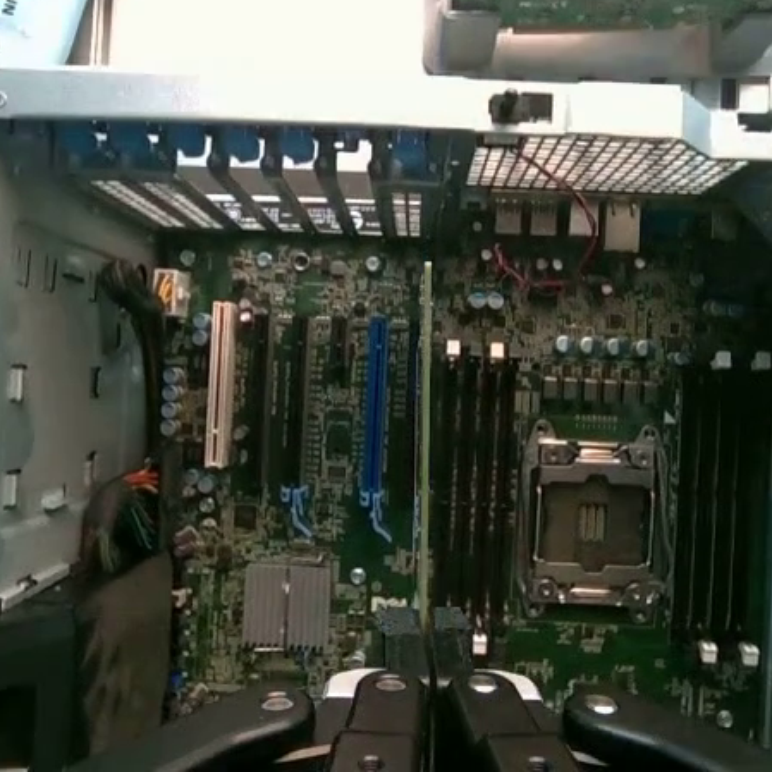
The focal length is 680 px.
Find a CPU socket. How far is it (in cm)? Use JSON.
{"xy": [588, 497], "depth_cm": 35.1}
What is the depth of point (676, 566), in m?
0.350
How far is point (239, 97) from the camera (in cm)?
21.3
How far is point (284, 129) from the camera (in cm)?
24.0
